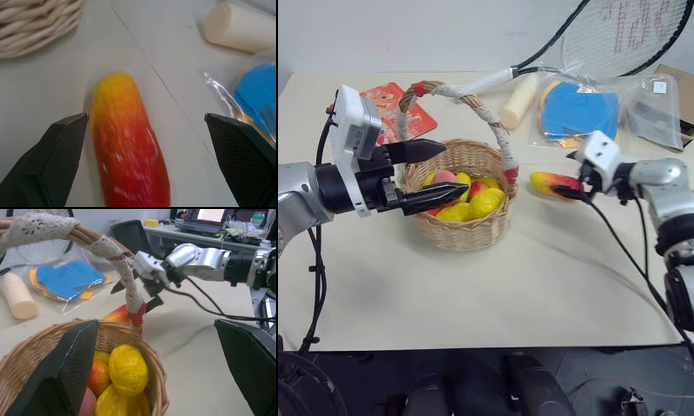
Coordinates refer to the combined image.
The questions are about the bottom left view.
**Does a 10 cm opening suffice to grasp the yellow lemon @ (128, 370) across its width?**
yep

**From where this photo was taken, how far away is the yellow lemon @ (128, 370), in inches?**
~7.8 in

